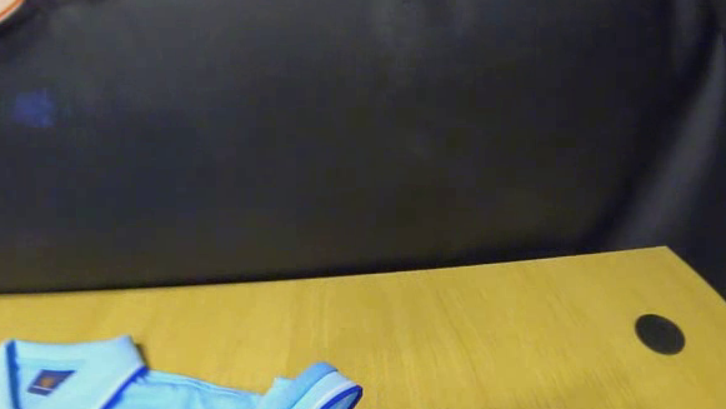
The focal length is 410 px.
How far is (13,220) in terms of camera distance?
0.29 meters

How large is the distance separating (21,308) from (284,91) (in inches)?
15.08

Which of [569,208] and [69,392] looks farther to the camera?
[569,208]

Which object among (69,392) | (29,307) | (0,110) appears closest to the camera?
(69,392)

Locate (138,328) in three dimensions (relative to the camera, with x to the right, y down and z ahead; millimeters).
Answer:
(-193, 120, 293)

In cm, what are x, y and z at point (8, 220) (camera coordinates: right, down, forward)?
(-35.0, 0.2, 28.8)

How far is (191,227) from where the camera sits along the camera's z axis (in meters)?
0.34

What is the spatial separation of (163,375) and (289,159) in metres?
0.22

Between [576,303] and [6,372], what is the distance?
519 mm

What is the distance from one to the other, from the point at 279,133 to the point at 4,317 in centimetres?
37.6

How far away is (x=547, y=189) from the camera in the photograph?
38.3cm

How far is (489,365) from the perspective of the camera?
0.847 feet

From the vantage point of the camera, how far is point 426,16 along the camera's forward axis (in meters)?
0.30

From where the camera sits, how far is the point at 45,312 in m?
0.31

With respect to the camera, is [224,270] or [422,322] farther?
[224,270]

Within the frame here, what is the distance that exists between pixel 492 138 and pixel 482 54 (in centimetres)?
8.5

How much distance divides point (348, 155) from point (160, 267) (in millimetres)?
215

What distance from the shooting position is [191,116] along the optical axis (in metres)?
0.30

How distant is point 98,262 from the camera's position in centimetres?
33.2

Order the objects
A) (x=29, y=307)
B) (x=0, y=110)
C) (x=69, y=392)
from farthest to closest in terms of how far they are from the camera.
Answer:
(x=29, y=307) → (x=0, y=110) → (x=69, y=392)

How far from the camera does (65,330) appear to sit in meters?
0.28

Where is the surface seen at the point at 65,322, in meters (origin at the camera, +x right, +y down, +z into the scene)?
(-0.285, 0.123, 0.296)

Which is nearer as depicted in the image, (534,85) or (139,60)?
(139,60)
